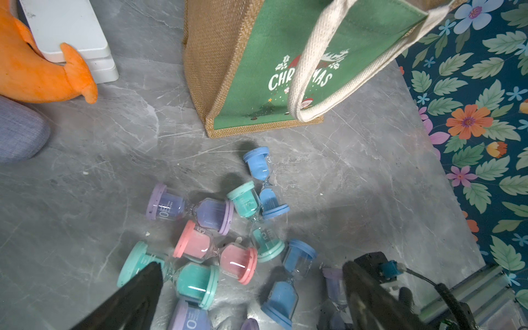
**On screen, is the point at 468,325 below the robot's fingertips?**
Yes.

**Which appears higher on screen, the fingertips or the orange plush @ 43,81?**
The orange plush @ 43,81.

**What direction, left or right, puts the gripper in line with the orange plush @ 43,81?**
Left.

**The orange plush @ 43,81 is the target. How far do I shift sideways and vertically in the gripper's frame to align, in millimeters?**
Left: 231 mm; up: 75 mm.

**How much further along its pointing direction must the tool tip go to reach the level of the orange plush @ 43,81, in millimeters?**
156 mm.

